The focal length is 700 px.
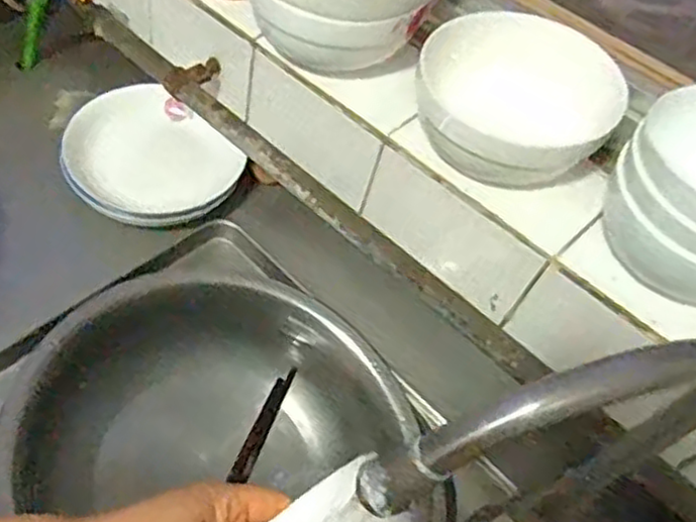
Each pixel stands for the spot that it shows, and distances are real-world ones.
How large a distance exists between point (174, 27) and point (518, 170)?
0.392m

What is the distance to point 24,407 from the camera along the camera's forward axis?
578mm

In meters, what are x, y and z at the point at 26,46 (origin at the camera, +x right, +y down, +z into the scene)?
(-0.400, -0.266, 0.811)

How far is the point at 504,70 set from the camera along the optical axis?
536 mm

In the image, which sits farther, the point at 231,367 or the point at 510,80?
the point at 231,367

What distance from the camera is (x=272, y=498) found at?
38.0 centimetres

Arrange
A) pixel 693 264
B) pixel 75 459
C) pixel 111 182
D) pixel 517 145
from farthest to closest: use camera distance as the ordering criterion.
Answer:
1. pixel 111 182
2. pixel 75 459
3. pixel 517 145
4. pixel 693 264

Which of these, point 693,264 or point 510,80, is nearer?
point 693,264

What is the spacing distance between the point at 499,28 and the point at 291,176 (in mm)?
190

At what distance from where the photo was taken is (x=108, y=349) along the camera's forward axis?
2.082ft

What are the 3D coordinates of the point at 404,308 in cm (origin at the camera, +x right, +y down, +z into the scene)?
(4.6, 4.6, 69.0)

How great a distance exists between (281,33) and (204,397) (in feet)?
1.155

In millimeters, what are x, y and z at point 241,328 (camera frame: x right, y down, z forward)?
(-110, 68, 689)

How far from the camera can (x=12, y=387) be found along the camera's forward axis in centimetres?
57.6

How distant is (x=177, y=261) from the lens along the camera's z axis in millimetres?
698

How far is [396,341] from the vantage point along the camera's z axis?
0.690 m

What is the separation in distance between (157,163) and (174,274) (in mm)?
166

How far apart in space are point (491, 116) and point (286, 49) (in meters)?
0.182

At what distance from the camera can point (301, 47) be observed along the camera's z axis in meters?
0.591

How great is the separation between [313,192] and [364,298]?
146 millimetres

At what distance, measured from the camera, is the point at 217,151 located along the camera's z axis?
0.798 m

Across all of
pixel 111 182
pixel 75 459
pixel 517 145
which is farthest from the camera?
pixel 111 182
